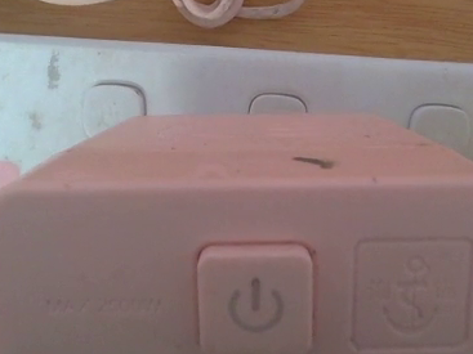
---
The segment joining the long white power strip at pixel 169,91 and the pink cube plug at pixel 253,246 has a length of 0.09 metres.
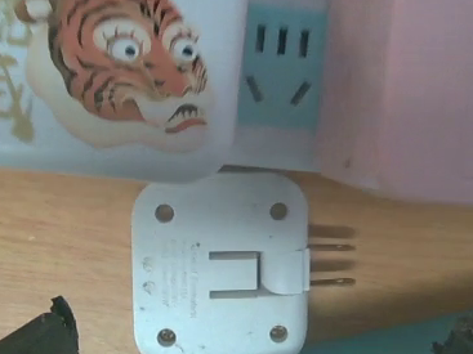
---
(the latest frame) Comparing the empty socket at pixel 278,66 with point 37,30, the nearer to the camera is point 37,30.
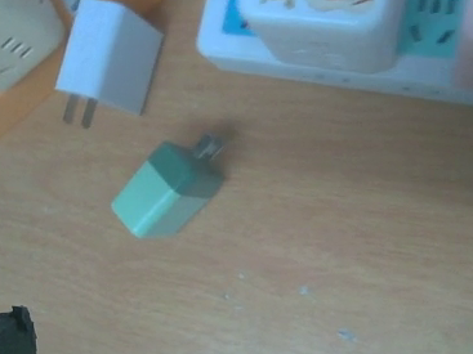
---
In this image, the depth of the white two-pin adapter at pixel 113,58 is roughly 0.26 metres.
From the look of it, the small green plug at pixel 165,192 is 0.24 metres from the camera.
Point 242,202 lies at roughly 0.27 metres from the camera.
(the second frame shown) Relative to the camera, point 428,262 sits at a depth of 0.18 metres.
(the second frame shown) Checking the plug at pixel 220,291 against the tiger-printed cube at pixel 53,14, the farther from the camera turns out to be the plug.
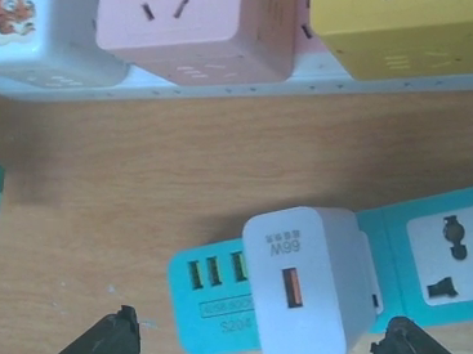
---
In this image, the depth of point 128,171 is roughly 0.29 metres.
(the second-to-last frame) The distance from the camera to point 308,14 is 0.18 metres.
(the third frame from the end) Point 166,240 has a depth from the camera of 0.16 metres.
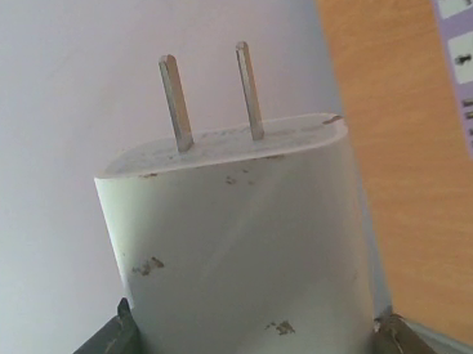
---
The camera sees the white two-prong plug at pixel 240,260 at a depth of 0.08 metres.
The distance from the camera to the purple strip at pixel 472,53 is 0.35 metres.
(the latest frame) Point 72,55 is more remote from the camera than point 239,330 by 0.48 metres.
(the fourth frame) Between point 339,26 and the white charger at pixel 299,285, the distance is 0.08 metres.
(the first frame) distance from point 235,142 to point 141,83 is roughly 0.06 metres
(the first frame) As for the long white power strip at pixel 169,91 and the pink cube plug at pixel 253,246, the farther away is the long white power strip.
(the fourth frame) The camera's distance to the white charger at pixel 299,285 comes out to 0.16 metres.
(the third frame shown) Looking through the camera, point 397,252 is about 0.24 metres away.
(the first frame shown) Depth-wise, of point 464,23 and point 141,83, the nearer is point 141,83.
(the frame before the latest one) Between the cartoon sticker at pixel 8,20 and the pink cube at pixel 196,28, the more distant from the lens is the cartoon sticker.
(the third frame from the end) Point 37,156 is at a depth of 0.32 metres.
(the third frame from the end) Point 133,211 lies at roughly 0.25 metres from the camera.
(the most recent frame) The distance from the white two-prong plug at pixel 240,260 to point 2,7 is 0.56 metres.
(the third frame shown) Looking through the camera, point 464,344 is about 0.23 metres away.
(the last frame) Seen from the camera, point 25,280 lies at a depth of 0.56 metres.
